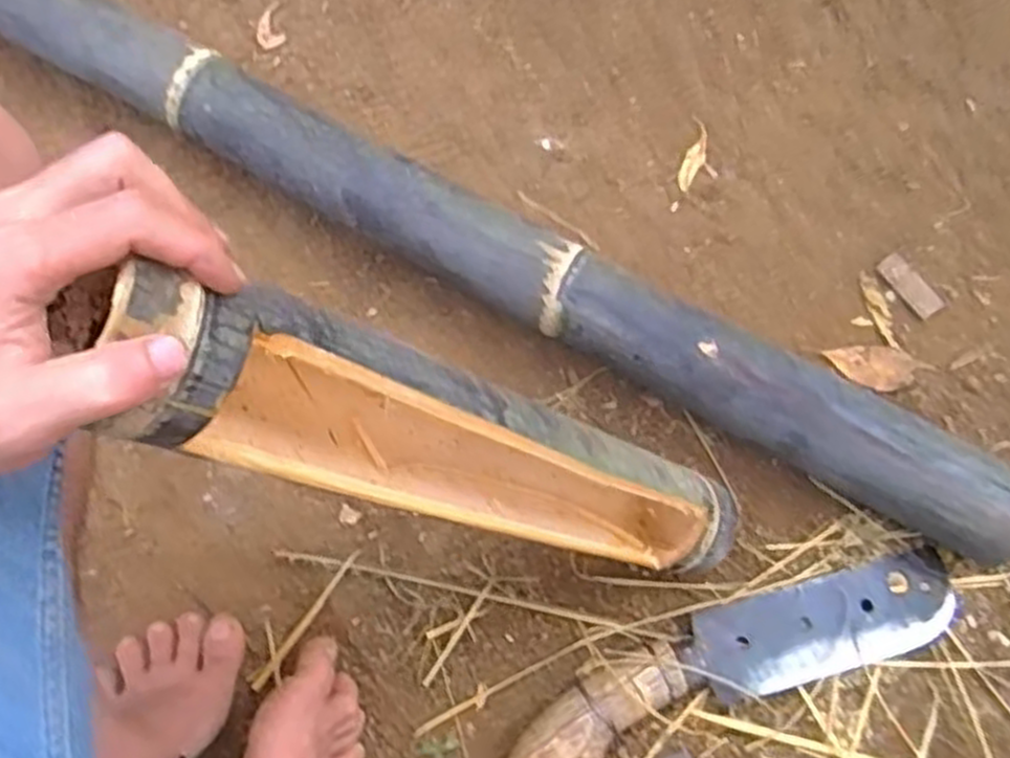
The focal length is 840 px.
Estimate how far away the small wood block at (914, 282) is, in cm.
77.5
